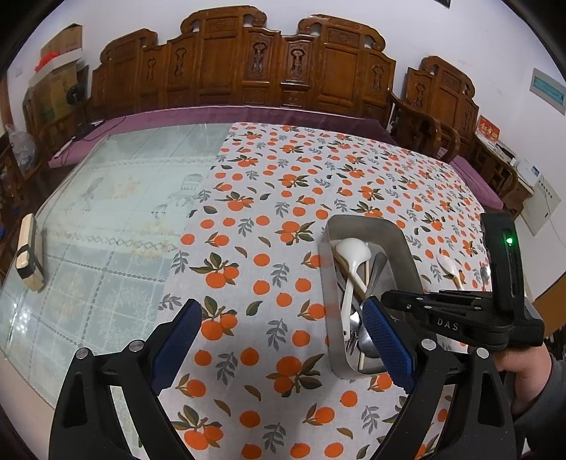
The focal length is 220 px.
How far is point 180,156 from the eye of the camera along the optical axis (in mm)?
460

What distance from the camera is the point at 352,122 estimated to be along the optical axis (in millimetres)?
1019

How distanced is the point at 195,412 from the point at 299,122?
108.8 cm

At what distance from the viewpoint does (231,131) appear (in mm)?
554

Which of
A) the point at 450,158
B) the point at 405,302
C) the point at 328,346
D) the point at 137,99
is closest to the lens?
the point at 405,302

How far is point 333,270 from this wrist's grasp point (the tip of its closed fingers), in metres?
0.128

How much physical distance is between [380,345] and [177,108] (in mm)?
1422

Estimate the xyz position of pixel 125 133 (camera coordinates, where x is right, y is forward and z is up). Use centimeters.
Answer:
(-56.7, 56.3, 38.6)

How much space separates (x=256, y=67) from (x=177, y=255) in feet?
3.934

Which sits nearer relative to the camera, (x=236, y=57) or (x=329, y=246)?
(x=329, y=246)

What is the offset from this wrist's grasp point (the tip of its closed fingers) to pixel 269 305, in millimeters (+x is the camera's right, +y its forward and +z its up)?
(-17, 129, -44)

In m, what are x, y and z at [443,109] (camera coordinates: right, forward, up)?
(1.114, 0.983, 0.911)

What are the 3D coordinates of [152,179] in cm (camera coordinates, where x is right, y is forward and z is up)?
(-28.2, 39.9, 13.2)

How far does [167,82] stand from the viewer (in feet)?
3.082

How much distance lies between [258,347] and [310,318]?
7.2cm

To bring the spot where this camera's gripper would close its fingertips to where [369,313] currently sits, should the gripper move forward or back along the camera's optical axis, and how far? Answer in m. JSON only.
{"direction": "back", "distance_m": 0.023}

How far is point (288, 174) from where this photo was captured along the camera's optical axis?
17.12 inches

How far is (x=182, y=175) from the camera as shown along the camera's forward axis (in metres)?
0.412

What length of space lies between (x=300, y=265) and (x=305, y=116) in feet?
3.147

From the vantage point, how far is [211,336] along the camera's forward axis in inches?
8.86

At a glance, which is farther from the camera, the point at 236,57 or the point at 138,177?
the point at 236,57

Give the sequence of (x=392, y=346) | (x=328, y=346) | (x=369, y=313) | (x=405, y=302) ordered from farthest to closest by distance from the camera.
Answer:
(x=328, y=346) → (x=405, y=302) → (x=369, y=313) → (x=392, y=346)

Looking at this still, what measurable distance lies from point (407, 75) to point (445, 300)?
1473 mm

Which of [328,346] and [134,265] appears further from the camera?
[134,265]

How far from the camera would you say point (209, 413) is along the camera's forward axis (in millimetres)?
167

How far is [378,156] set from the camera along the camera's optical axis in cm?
55.6

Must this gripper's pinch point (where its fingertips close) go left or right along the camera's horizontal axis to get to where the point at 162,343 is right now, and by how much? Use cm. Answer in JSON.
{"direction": "left", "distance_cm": 5.0}
